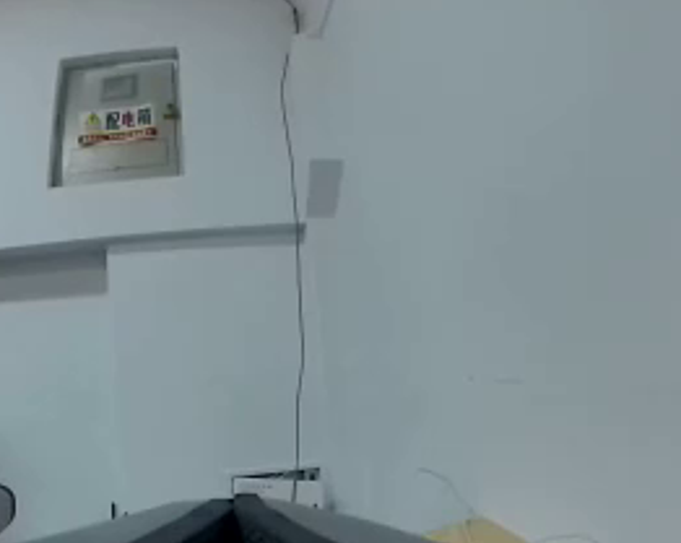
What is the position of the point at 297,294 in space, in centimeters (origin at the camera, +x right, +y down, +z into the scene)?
(-13.7, 7.6, 128.0)

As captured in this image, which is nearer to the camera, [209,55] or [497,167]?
[497,167]

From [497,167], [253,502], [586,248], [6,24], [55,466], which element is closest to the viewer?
[253,502]

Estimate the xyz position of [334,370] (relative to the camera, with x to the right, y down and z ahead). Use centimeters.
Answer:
(-1.4, 30.9, 121.8)

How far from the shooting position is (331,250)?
4.231 feet

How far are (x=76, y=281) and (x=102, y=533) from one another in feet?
4.441

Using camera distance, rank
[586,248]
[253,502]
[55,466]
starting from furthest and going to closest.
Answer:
[55,466]
[586,248]
[253,502]

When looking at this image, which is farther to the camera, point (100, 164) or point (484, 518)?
point (100, 164)

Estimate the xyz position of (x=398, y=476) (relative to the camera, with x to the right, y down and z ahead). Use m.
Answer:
(0.163, 0.501, 0.919)

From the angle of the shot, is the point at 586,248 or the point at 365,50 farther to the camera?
the point at 365,50

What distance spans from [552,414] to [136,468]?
1.134 metres

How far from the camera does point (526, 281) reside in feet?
1.864

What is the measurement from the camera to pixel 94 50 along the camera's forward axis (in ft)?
3.996

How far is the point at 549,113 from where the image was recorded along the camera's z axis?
0.502 m

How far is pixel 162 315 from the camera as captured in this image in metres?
1.131

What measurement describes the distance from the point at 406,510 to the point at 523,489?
42.3 centimetres

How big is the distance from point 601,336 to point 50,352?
4.680 ft

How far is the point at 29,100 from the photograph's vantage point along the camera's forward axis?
1.102 metres

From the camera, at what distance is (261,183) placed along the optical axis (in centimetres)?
126.6

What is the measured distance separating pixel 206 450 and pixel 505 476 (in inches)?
34.75

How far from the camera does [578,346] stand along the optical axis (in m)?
0.482

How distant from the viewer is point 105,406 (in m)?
1.079

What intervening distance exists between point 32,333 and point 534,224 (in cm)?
142.1
